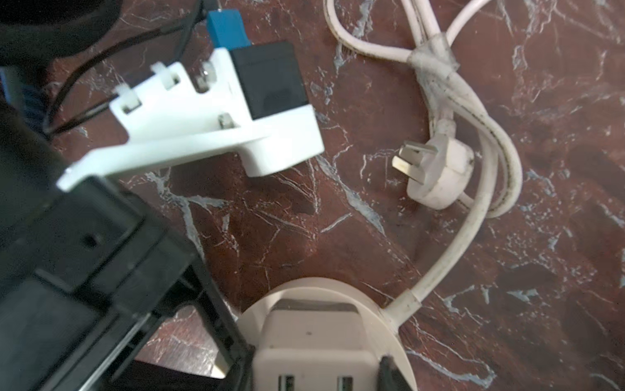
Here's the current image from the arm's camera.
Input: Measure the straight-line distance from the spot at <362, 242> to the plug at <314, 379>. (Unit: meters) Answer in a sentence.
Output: A string stretched from the spot at <362, 242> to the plug at <314, 379> would measure 0.099m.
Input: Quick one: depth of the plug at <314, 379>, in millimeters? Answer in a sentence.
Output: Along the camera's viewing axis, the plug at <314, 379> is 81mm out.
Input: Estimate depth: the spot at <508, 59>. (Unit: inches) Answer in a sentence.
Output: In camera coordinates, the spot at <508, 59> has a depth of 7.5in.
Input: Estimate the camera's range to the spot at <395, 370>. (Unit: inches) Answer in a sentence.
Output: From where the picture was taken, the spot at <395, 370> is about 3.2in away.
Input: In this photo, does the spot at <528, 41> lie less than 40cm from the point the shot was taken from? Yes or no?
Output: yes
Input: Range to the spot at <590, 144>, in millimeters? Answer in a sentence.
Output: The spot at <590, 144> has a depth from the camera of 178mm.
